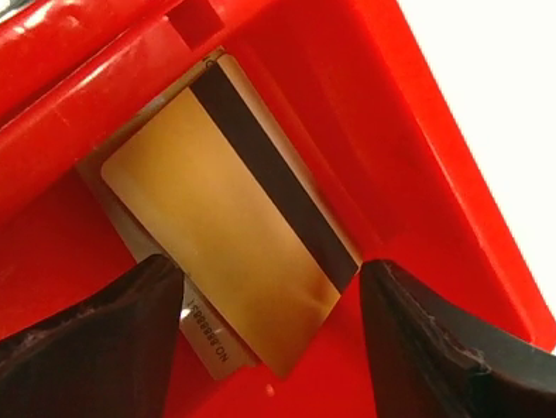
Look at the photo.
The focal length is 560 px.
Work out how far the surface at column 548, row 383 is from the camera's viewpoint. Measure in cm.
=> 6.4
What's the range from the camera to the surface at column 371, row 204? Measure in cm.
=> 15.8
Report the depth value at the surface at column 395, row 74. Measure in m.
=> 0.104
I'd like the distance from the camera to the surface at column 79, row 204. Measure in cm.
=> 15.5
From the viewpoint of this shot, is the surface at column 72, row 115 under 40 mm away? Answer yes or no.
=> No
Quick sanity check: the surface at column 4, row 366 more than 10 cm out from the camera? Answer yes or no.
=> No
